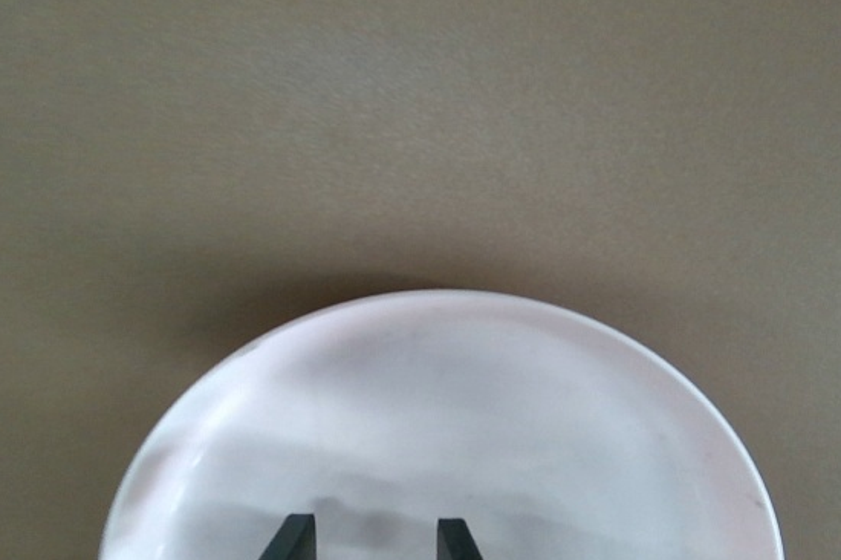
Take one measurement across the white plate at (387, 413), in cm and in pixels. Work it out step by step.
Physical size ≈ 15.9 cm
Opposite edges: (154, 430), (772, 514)
Size in the image = √((772 - 154)² + (514 - 430)²) = 624 px
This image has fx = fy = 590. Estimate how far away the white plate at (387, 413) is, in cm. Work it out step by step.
Depth = focal length × physical size / size in the image = 590 × 15.9 / 624 = 15.0 cm
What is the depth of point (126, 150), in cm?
15.0
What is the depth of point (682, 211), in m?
0.153
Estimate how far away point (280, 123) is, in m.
0.149
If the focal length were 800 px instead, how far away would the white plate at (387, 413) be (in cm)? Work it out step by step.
Depth = focal length × physical size / size in the image = 800 × 15.9 / 624 = 20.4 cm
